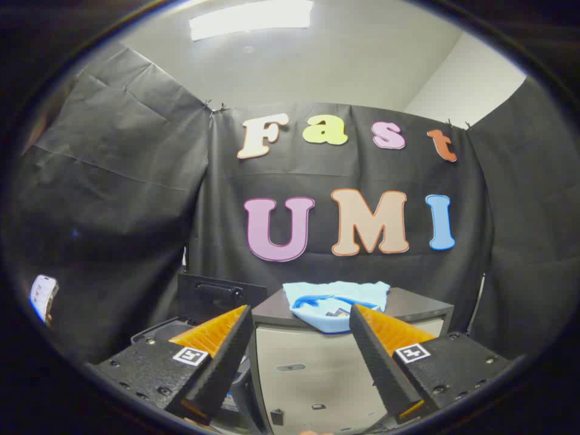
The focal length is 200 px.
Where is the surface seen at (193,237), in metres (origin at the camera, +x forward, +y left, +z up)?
(0.820, 0.441, -0.097)

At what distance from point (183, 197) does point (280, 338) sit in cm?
76.9

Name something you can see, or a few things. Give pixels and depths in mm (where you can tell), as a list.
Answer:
- washing machine (173,330): 467 mm
- pale cabinet (306,369): 247 mm
- ceiling light (252,19)
- light blue garment (331,302)

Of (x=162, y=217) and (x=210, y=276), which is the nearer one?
(x=162, y=217)

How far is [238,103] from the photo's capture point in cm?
136.9

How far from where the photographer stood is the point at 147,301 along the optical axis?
0.539m

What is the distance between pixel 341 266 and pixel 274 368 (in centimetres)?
53.2

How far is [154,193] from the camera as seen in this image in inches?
26.38

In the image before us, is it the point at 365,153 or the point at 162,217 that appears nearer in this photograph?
the point at 162,217

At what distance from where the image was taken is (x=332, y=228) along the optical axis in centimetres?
75.5

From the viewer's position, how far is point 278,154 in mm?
886

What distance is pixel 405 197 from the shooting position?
29.23 inches

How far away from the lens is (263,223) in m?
0.821

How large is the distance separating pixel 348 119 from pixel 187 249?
107.7cm

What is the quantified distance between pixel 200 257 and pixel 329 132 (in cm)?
90.1

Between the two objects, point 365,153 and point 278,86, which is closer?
point 365,153

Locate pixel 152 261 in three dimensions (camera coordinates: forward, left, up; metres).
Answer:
(0.622, 0.544, -0.186)

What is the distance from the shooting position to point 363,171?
799mm
